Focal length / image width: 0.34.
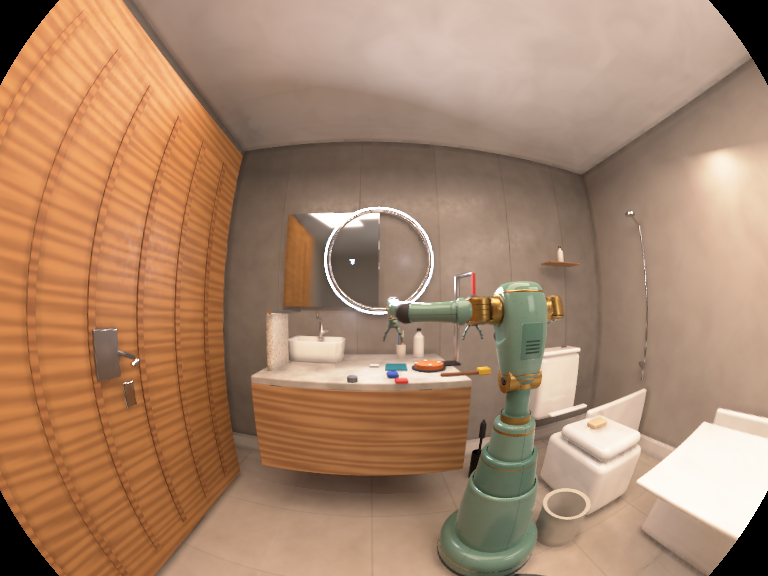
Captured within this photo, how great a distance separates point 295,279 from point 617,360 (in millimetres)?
2835

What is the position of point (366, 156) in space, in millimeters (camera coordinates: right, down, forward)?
(-142, -1069, 1942)

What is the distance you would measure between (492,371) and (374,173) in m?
1.811

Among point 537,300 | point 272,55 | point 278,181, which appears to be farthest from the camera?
point 278,181

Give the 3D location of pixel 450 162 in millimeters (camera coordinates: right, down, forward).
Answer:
(556, -1049, 1968)

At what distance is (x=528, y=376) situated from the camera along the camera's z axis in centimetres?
77.3

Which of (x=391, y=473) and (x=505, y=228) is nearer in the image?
(x=391, y=473)

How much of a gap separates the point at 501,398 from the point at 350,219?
6.021ft

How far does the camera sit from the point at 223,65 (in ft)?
3.045

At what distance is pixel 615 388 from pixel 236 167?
3.538 m

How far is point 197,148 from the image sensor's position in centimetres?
98.6

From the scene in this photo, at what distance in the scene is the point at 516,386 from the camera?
2.569 ft

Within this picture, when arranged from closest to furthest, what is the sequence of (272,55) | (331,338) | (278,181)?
(272,55) → (331,338) → (278,181)

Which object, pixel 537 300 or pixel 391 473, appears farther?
pixel 391 473

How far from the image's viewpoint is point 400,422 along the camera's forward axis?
43.23 inches

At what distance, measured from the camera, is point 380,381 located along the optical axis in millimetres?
1139

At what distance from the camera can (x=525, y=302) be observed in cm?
78.6

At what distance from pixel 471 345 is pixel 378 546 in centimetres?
149.2

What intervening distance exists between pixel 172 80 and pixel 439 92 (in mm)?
1533

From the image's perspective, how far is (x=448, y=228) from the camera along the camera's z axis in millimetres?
1922

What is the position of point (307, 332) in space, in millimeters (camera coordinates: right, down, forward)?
(-554, 322, 1823)

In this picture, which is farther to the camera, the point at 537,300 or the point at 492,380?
the point at 492,380

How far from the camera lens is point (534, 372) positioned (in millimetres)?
775
